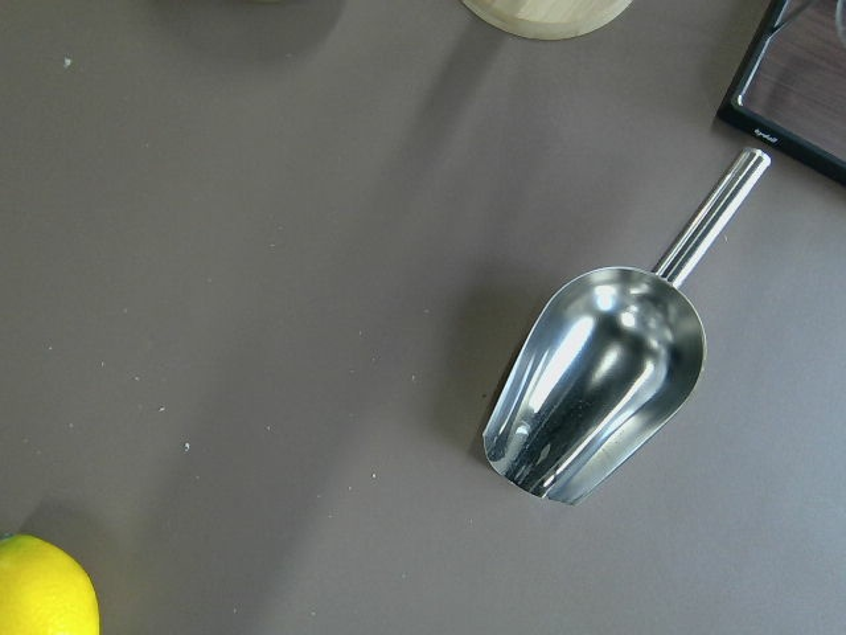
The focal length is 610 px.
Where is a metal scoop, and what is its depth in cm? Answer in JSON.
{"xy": [610, 363], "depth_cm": 37.2}
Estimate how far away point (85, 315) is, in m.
0.373
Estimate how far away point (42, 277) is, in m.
0.375
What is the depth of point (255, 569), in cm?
36.2
